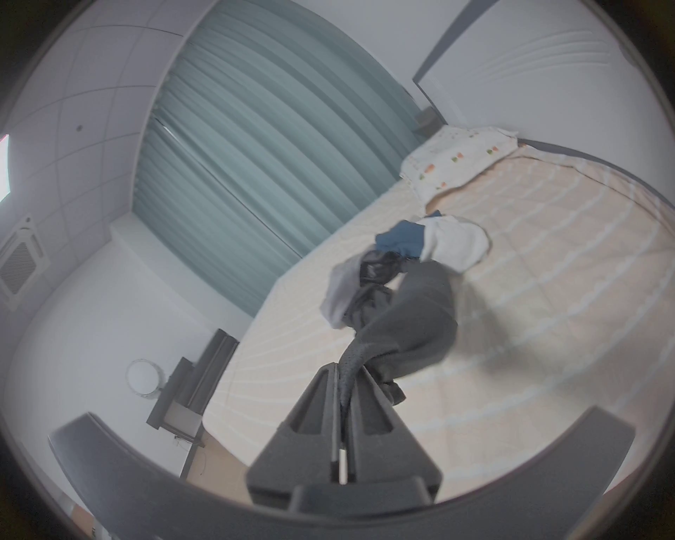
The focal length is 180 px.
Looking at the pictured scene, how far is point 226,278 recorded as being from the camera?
7.766 feet

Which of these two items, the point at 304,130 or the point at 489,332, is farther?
the point at 304,130

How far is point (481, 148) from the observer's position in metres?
0.440

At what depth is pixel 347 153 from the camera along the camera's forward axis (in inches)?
51.01

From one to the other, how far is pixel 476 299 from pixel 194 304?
121.58 inches

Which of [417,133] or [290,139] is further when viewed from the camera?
[290,139]

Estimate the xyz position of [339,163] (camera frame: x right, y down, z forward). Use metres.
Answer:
(0.020, -0.871, 1.352)

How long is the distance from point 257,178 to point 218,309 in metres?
2.091

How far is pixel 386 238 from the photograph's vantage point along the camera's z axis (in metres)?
0.501

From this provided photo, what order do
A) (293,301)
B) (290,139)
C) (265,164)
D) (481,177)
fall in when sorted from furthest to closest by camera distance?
(265,164) > (290,139) > (293,301) > (481,177)

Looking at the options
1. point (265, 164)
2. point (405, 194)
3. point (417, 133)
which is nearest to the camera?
point (405, 194)

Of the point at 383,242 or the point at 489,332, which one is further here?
the point at 383,242

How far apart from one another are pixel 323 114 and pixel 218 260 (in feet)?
6.939

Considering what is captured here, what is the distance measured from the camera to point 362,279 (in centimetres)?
50.8

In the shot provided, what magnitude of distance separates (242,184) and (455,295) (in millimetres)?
1889

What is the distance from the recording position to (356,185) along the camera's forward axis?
56.83 inches

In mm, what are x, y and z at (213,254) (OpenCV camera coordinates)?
(-1639, -210, 2127)

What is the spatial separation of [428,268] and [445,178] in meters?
0.451

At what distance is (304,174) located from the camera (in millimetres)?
1438

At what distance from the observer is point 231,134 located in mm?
1246

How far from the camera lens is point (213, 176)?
59.12 inches

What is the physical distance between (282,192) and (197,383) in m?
2.510

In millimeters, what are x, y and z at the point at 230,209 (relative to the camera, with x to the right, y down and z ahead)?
(-1129, -644, 1709)
